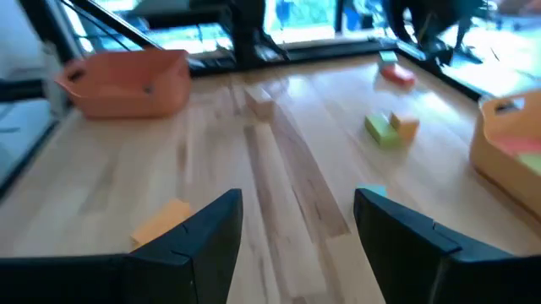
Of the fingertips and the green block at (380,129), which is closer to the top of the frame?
the green block at (380,129)
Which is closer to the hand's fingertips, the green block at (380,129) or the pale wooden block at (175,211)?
the pale wooden block
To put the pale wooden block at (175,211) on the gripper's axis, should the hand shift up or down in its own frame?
down
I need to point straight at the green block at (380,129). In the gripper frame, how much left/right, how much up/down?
right 142 mm, down 53 mm
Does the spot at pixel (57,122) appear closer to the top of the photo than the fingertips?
yes
